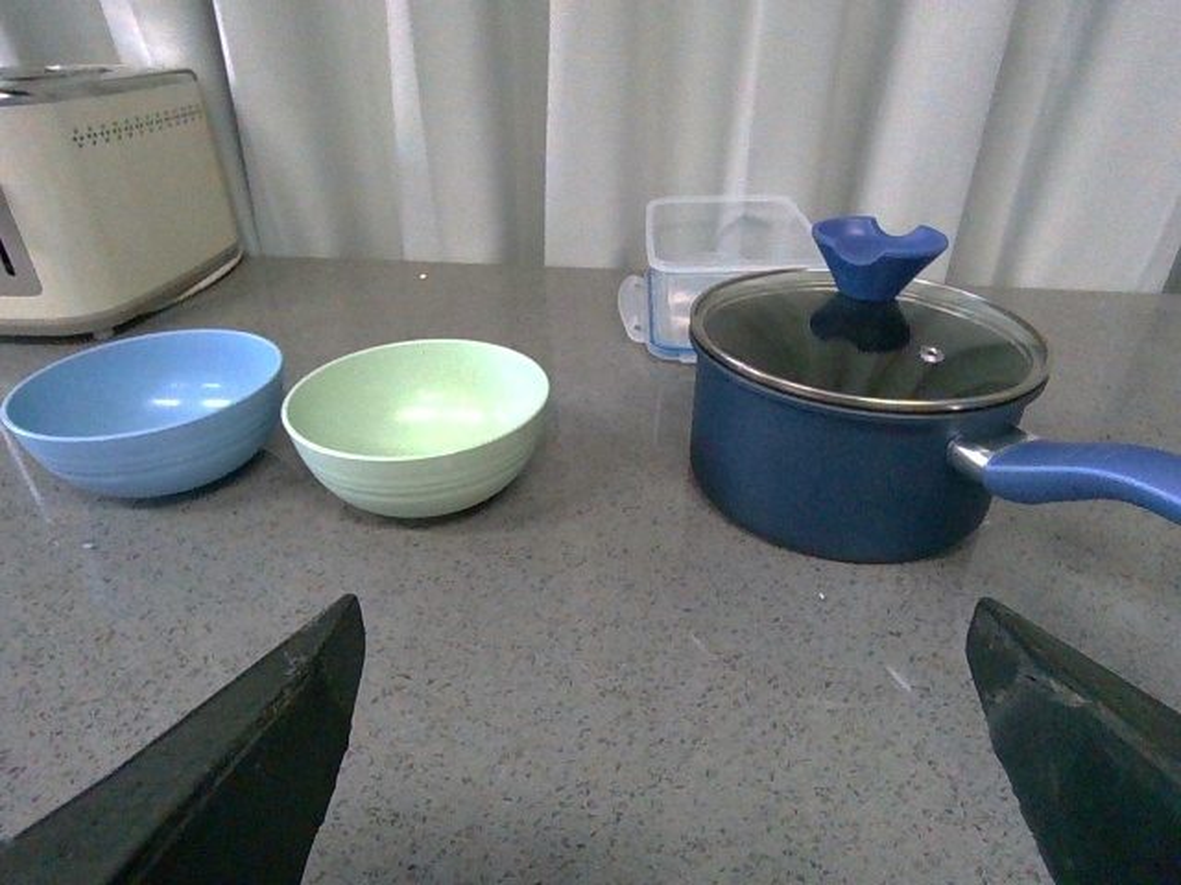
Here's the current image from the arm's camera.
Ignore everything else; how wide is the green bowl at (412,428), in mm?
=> I'd put it at 125 mm.
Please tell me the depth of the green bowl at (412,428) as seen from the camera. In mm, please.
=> 434 mm from the camera.
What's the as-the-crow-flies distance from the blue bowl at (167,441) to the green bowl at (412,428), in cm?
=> 12.9 cm
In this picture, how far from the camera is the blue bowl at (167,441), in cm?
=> 35.3 cm from the camera.
